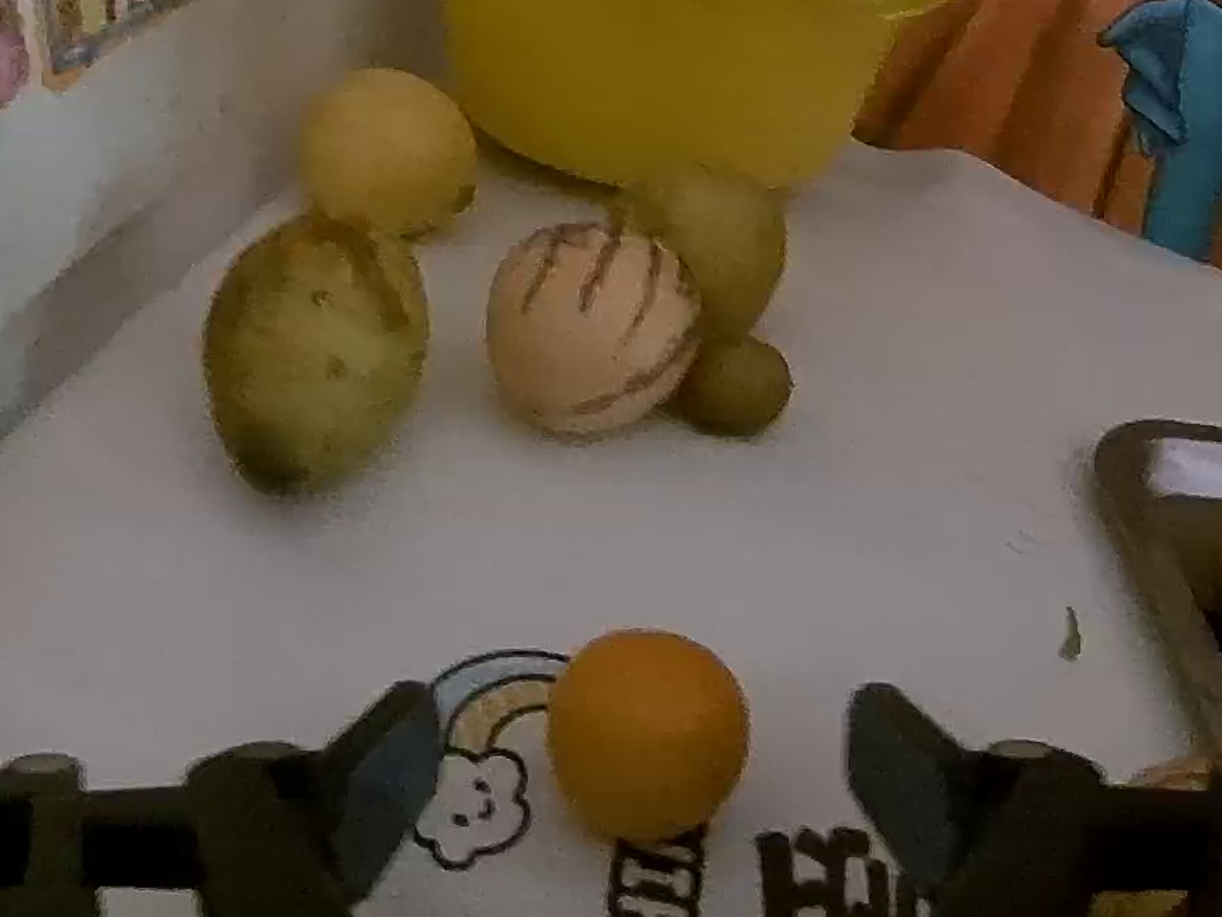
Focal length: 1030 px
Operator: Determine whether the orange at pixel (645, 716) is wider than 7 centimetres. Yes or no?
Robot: No
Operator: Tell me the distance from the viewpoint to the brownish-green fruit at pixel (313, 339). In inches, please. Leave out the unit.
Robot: 8.0
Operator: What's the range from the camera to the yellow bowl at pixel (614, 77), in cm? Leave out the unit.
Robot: 33.1
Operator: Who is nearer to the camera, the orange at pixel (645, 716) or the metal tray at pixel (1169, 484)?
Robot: orange
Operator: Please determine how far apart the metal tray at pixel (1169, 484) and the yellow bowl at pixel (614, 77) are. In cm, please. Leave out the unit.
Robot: 22.2
